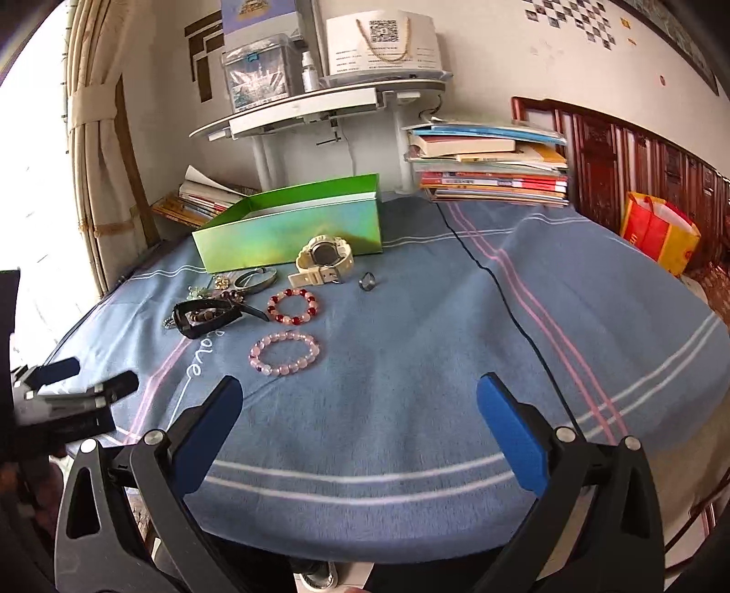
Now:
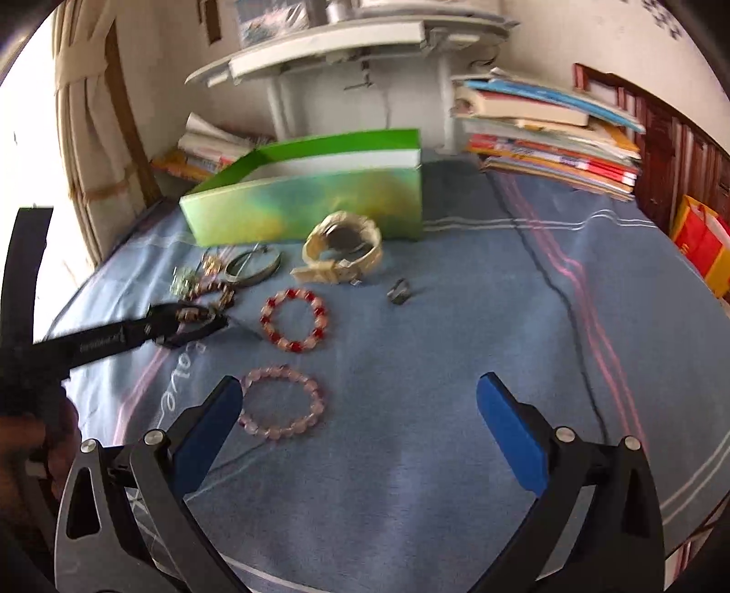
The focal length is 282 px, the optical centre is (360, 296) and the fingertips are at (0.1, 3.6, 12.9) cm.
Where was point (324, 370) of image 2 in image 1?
[318, 332]
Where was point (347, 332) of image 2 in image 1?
[332, 310]
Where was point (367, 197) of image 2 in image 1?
[340, 226]
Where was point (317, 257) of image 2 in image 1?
[306, 267]
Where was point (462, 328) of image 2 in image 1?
[415, 299]
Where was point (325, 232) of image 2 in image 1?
[311, 250]
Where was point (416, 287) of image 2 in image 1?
[381, 279]
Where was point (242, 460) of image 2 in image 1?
[260, 391]
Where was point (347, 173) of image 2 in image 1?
[324, 210]
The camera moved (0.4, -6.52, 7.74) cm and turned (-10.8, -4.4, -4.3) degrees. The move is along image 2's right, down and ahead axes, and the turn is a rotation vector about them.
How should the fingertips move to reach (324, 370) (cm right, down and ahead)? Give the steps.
Match in image 1: (318, 332)
Lens distortion: small
With the camera's turn undone = (318, 332) rotated by (10.8, 4.4, 4.3) degrees = (340, 276)
Disparity in y = 276 - 370 = -94 px
Pixels from centre = 276 - 296 = -20 px
Depth = (focal length * move down - pixels from centre * move ahead) / disparity = (282 * (-6.52) - (-20) * 7.74) / (-94) = (-1838.64 - (-154.8)) / (-94) = -1683.84 / (-94) = 17.9 cm
Right of the camera ~ -2.4 cm
Down from the camera ~ 4.8 cm
Offset = (right, down, depth) - fingertips = (-2.4, 4.8, 17.9) - (0.1, 3.6, 12.9) = (-2.5, 1.2, 5.0) cm
Between the fingers? no
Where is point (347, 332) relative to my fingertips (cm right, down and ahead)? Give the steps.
Match in image 1: (332, 310)
Lens distortion: small
With the camera's turn undone = (332, 310) rotated by (10.8, 4.4, 4.3) degrees = (355, 255)
Disparity in y = 255 - 332 = -77 px
Pixels from centre = 255 - 296 = -41 px
Depth = (focal length * move down - pixels from centre * move ahead) / disparity = (282 * (-6.52) - (-41) * 7.74) / (-77) = (-1838.64 - (-317.34)) / (-77) = -1521.3 / (-77) = 19.8 cm
Right of the camera = (x - centre x) * depth / focal length = (347 - 360) * 19.8 / 282 = -0.9 cm
Down from the camera = (y - centre y) * depth / focal length = (332 - 296) * 19.8 / 282 = 2.5 cm
Offset = (right, down, depth) - fingertips = (-0.9, 2.5, 19.8) - (0.1, 3.6, 12.9) = (-1.0, -1.1, 6.9) cm
Between the fingers? no
